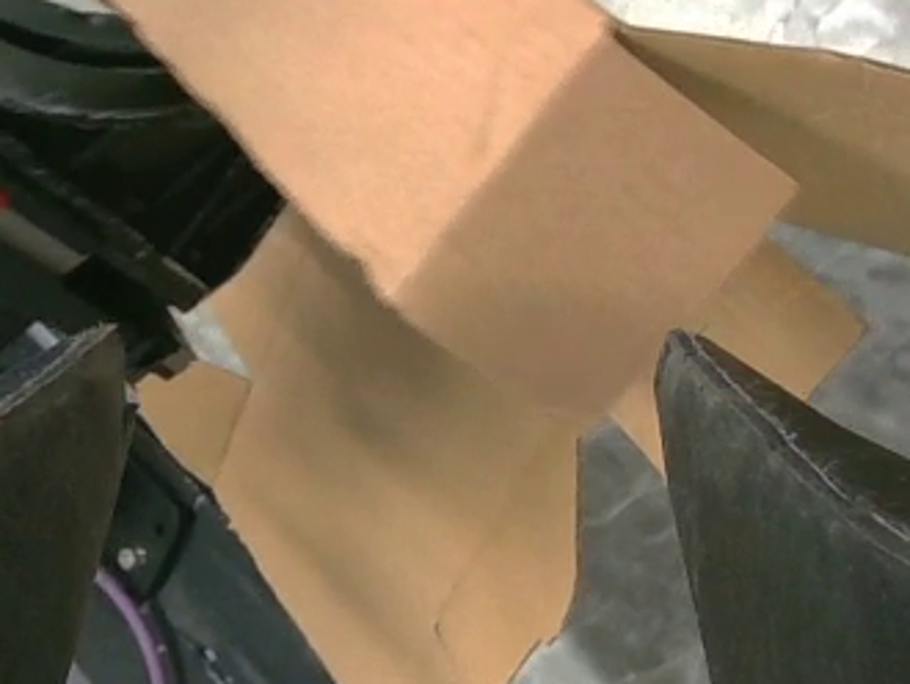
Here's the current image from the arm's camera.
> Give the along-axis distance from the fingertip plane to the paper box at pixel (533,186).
1.2 inches.
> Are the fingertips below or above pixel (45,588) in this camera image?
Above.
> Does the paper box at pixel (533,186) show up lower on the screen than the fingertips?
No.
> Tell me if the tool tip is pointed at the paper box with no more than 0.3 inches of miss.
no
